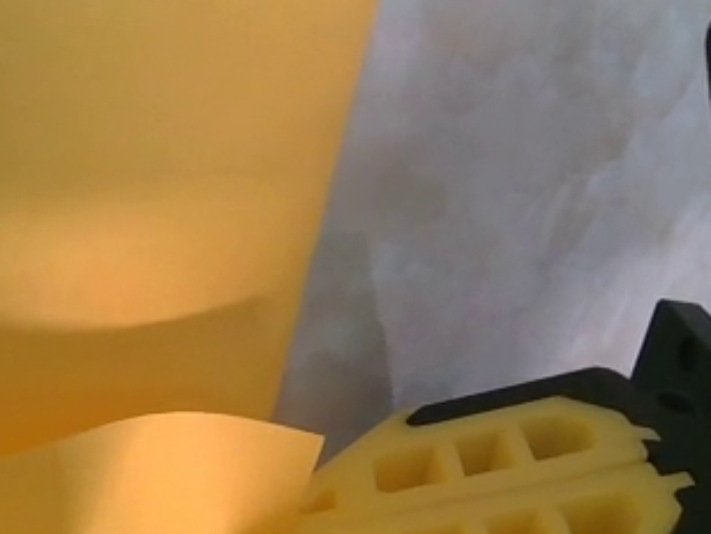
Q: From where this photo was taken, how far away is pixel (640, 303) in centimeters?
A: Approximately 27 centimeters
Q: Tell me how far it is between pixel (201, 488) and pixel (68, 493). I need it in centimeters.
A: Approximately 2 centimeters
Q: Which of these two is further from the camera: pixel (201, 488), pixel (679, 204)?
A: Pixel (679, 204)
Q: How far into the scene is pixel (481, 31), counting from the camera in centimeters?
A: Approximately 18 centimeters
